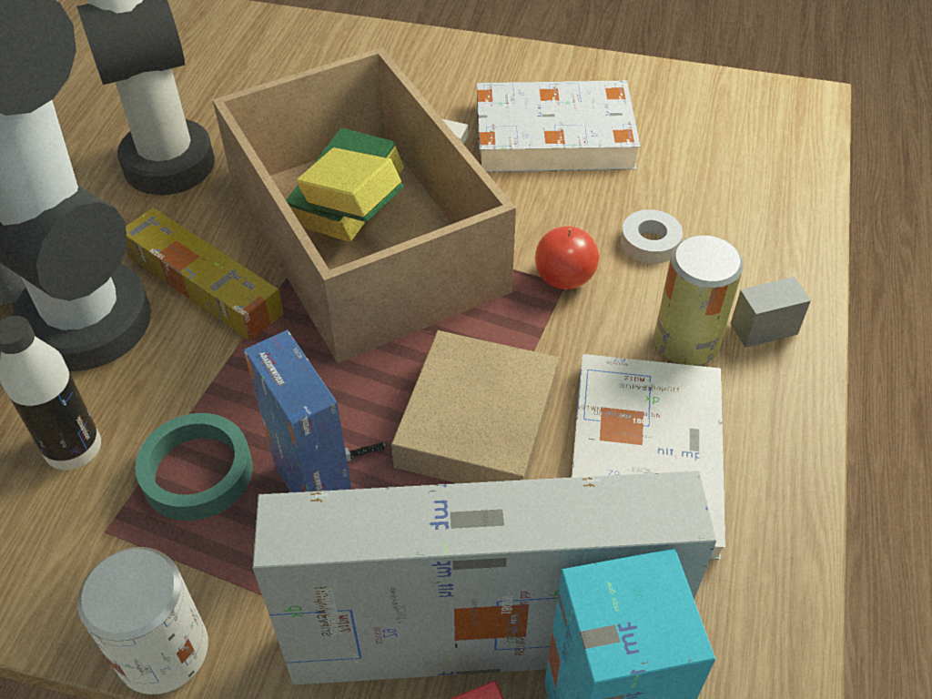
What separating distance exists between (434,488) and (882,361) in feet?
5.741

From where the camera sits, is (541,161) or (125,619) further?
(541,161)

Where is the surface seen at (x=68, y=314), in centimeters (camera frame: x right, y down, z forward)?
(-38.2, -3.4, 98.3)

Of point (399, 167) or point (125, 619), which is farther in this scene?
point (399, 167)

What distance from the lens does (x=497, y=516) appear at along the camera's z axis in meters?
0.680

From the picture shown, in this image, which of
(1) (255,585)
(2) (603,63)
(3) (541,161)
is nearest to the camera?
(1) (255,585)

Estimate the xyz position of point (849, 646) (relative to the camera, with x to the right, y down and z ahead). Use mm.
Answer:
(669, 518, 1784)

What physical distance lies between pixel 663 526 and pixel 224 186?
0.721m

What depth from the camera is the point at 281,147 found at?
116.9cm

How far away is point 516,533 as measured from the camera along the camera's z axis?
672 millimetres

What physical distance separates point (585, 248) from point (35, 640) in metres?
0.617

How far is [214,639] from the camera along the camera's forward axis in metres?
0.835

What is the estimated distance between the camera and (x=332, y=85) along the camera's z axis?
1142mm

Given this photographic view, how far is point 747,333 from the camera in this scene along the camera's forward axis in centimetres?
101.6

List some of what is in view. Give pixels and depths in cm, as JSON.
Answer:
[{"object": "bottle", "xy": [45, 397], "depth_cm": 86.0}, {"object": "box", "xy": [203, 274], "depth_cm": 104.0}]

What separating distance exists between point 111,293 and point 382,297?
27.3cm

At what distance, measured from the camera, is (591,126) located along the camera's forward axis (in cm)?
119.8

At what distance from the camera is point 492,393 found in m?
0.943
